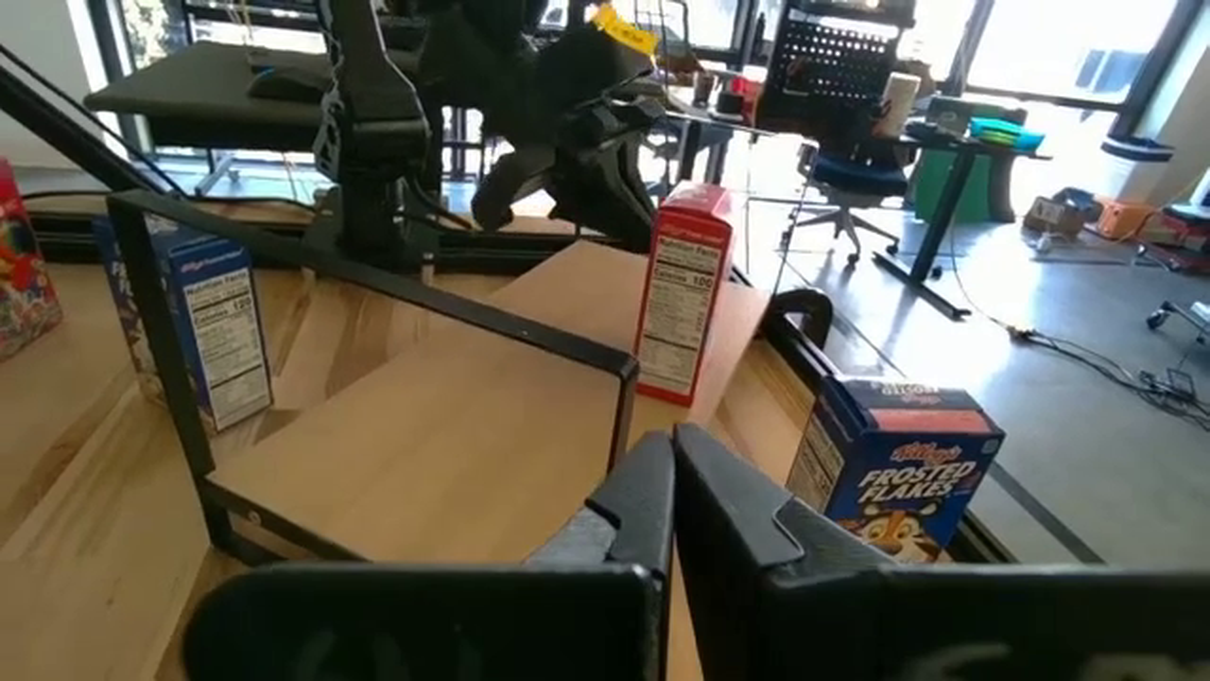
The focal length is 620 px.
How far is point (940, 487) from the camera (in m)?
0.279
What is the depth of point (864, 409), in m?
0.268
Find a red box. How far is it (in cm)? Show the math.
Pixel: (691, 239)
Endpoints: (646, 287), (717, 298)
Span in the image = √((717 − 646)² + (298 − 287)²) = 72 px
Actual span ≈ 4.1 cm
Distance from the camera = focal length × actual span / span in the image = 620 × 4.1 / 72 = 35.3 cm
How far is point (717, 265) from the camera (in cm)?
33.6
